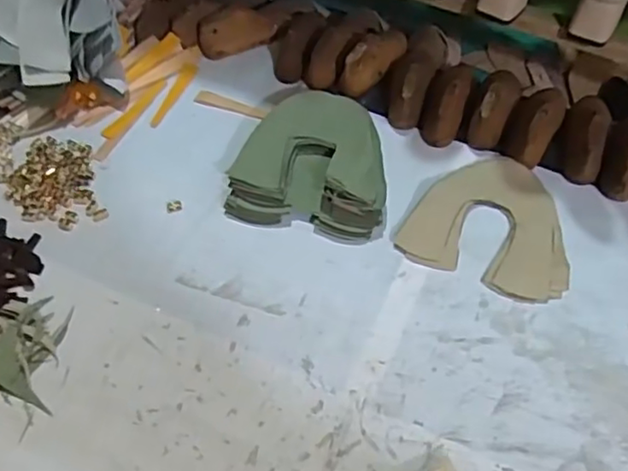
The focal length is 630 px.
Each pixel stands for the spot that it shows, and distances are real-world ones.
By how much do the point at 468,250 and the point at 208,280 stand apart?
279mm

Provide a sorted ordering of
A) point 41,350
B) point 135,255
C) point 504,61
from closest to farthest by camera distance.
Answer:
point 41,350 → point 135,255 → point 504,61

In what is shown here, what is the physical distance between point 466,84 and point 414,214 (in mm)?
201

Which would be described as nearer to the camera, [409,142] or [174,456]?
[174,456]

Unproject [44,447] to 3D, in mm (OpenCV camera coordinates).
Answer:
(-239, 188, 554)

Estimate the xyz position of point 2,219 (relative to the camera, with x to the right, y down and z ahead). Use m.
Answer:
(-0.351, -0.018, 0.703)

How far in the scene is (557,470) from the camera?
1.789 ft

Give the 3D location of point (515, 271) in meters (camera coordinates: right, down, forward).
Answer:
(0.210, 0.037, 0.658)

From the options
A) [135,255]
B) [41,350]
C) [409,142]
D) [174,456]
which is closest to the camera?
[174,456]

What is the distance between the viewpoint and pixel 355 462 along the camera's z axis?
547mm

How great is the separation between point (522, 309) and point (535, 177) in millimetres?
176

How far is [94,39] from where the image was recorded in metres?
0.764

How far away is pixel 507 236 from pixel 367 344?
7.91 inches

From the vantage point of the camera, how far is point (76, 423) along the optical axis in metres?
0.567

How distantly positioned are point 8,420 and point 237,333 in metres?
0.220

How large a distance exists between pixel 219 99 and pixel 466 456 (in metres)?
0.528

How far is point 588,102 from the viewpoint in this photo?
29.51 inches

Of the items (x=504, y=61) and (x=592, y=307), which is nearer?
(x=592, y=307)

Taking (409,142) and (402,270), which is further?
(409,142)

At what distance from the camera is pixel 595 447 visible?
1.830 feet

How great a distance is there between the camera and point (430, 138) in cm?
75.5

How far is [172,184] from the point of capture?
736 millimetres

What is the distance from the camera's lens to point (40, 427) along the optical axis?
1.854ft
